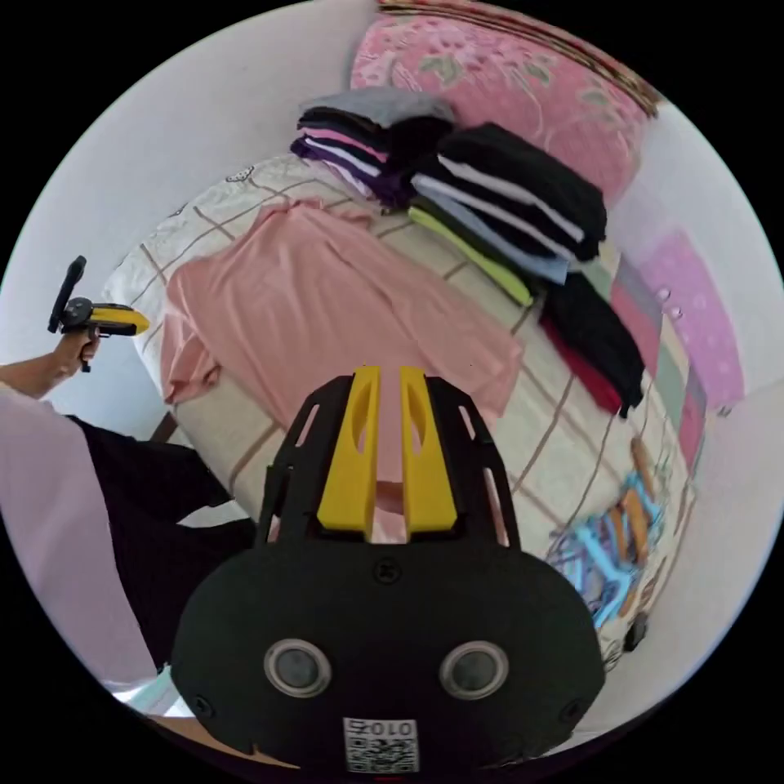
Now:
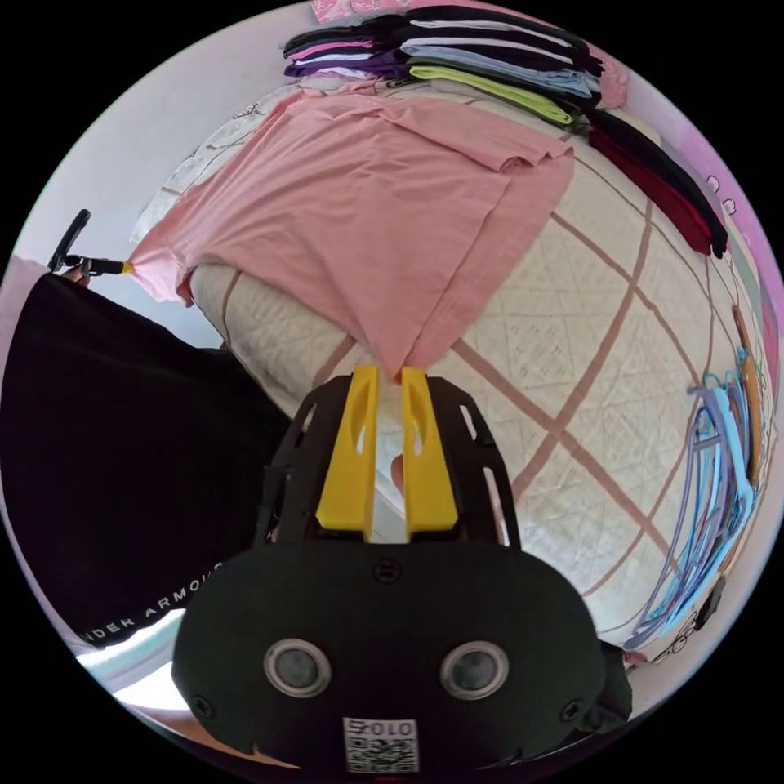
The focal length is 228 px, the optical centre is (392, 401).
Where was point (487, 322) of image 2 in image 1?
hidden
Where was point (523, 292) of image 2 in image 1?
hidden
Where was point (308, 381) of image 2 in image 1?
hidden
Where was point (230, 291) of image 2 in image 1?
[242, 470]
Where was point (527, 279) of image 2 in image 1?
hidden
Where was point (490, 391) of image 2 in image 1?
hidden
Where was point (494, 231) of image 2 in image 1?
hidden
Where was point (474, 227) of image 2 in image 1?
hidden
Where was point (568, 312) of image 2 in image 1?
hidden
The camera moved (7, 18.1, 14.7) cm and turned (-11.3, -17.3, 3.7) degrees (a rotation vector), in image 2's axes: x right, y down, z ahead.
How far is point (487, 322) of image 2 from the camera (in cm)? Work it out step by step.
In image 1: hidden, so can't triangulate
Estimated depth ≈ 17.0 cm
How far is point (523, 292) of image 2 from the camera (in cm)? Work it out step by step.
In image 1: hidden, so can't triangulate
Estimated depth ≈ 16.4 cm
